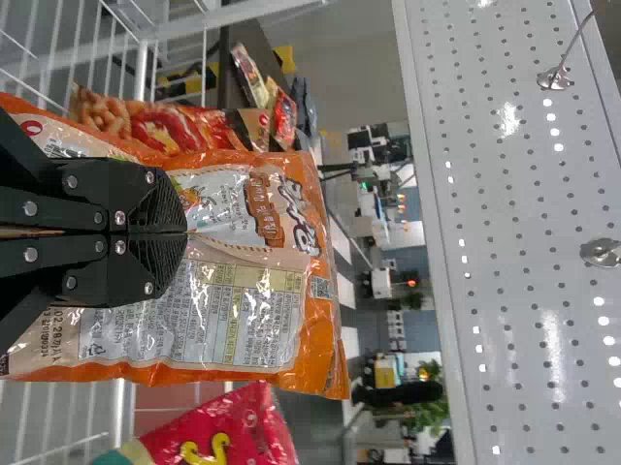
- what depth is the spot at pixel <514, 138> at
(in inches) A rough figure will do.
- Around 15 in
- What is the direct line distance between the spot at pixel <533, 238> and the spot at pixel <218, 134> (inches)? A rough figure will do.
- Around 13 in
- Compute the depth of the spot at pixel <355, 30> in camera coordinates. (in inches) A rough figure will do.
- Around 72 in
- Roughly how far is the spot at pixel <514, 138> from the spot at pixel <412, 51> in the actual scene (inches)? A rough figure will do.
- Around 6 in
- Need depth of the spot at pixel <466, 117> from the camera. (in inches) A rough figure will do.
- Around 15 in
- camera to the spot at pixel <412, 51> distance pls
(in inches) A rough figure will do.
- Around 17 in
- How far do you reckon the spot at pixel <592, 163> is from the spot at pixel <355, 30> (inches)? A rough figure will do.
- Around 68 in
